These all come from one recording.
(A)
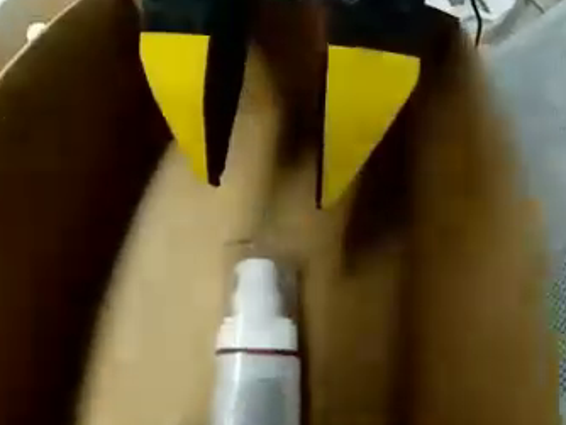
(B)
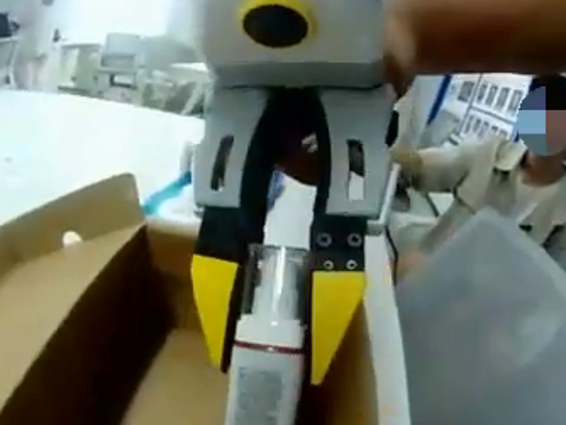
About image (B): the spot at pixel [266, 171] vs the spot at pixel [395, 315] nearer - The spot at pixel [266, 171]
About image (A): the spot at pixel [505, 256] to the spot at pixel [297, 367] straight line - 0.072 m
